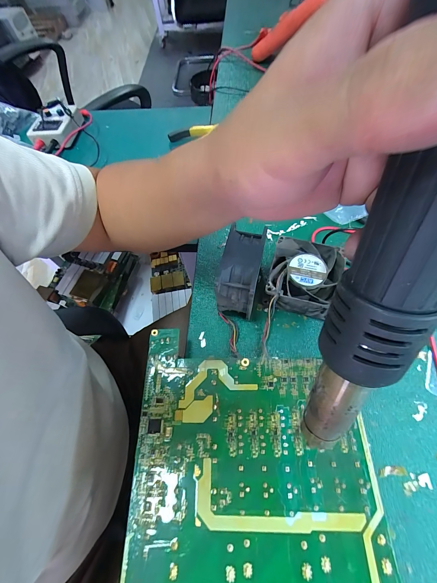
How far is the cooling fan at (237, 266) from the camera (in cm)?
28.0
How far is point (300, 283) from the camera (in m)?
0.278
